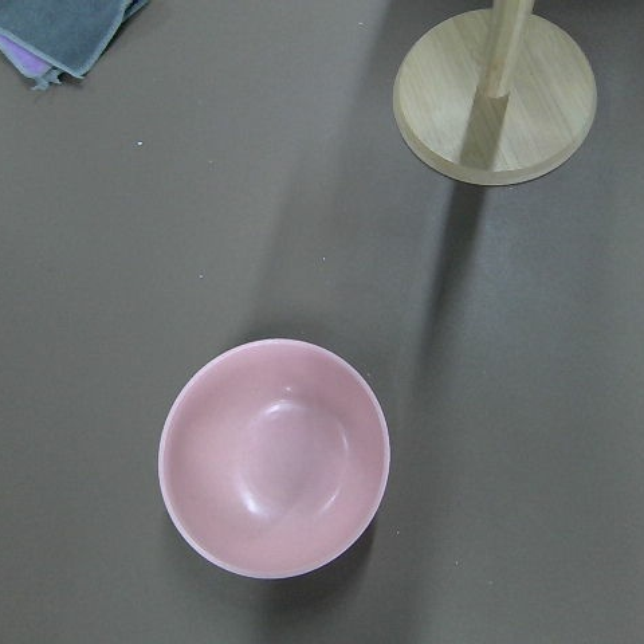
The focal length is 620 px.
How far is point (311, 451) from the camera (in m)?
0.410
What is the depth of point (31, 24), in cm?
53.2
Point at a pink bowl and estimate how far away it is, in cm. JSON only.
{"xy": [274, 446], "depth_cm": 41.2}
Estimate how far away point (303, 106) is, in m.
0.492
